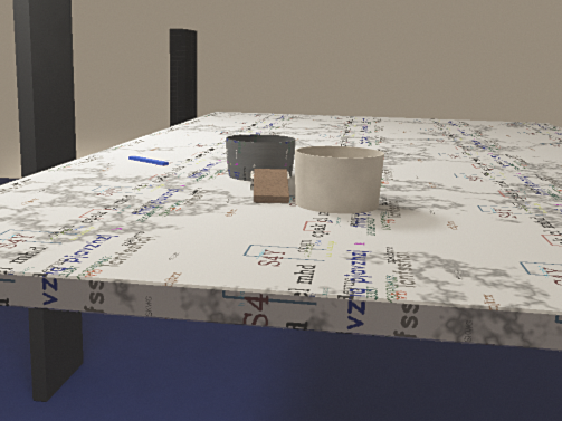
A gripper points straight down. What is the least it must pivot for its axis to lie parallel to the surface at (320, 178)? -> 3°
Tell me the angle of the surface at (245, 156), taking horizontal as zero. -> 86°
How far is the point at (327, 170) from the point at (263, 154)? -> 20.0 cm
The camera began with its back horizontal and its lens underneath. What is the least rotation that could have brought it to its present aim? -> 77°
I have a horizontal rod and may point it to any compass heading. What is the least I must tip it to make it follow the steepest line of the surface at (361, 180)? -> 87°
